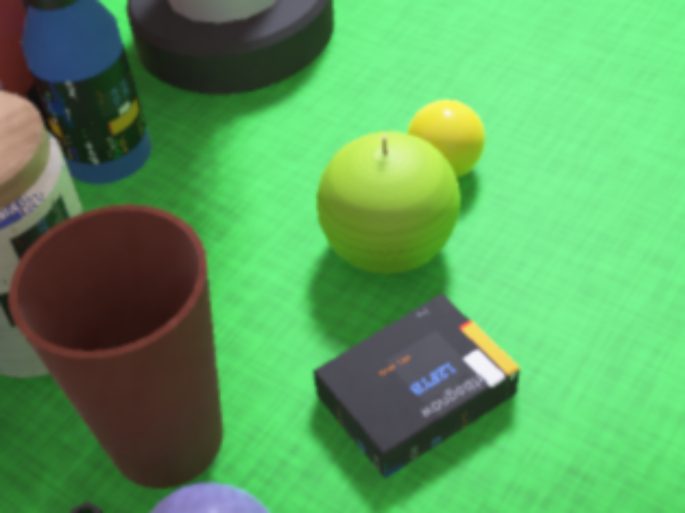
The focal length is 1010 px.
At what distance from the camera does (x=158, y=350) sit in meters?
0.34

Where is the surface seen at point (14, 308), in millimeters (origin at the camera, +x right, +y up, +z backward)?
(-115, -18, -347)

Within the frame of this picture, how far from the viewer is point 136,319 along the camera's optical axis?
41.6 cm

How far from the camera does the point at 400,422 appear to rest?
1.346 ft

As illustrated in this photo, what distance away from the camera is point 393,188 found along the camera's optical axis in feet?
1.46

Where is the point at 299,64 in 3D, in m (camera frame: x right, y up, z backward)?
(-0.025, 0.112, -0.589)

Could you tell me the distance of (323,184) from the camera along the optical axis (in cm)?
46.5

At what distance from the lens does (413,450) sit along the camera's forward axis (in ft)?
1.36

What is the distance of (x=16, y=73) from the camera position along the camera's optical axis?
507 millimetres

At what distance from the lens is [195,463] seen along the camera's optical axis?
412mm
